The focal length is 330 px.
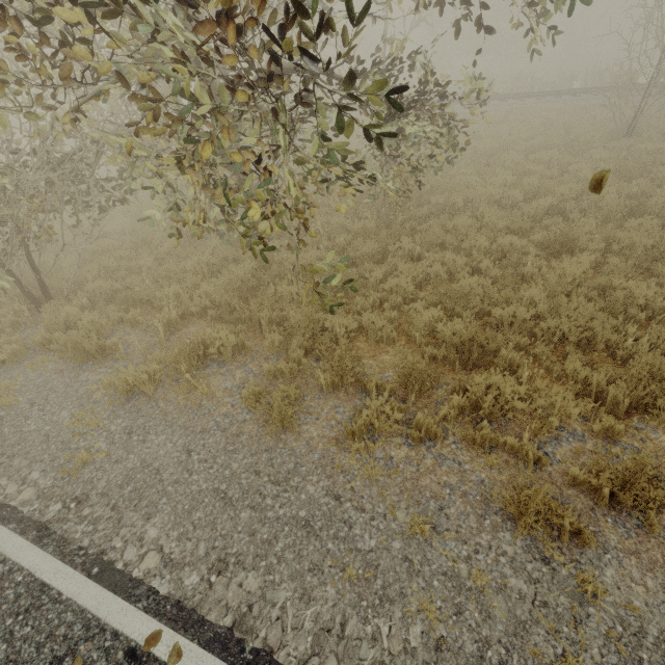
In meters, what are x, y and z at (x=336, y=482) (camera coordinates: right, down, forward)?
(0.04, 1.70, 3.75)

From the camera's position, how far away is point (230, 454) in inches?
164

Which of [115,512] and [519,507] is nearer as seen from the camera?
[519,507]

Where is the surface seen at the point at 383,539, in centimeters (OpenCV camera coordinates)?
(50, 200, 321)

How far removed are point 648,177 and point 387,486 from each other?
40.2 feet

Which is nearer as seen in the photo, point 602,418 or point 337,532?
point 337,532

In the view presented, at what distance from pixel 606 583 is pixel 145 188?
687 cm

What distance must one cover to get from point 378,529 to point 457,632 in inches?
37.9

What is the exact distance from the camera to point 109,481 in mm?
4027

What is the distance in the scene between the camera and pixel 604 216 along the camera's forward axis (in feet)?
26.0

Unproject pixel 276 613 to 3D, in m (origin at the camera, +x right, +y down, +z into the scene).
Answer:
(-0.48, 2.44, 2.89)

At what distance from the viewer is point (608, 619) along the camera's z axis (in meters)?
2.68

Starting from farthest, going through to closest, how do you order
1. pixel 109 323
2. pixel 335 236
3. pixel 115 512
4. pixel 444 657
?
pixel 335 236
pixel 109 323
pixel 115 512
pixel 444 657

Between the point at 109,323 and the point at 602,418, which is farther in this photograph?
the point at 109,323

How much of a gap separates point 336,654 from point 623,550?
2.71m

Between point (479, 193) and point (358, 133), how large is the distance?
12529 millimetres

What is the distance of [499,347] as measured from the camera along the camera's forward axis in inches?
201

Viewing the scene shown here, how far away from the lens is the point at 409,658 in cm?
261

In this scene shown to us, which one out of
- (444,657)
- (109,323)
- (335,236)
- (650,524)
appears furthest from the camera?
(335,236)

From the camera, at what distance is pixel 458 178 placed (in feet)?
37.4

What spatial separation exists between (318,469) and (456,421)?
183 cm

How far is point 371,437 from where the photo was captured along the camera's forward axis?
4148 mm

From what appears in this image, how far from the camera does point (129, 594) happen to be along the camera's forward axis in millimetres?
3014
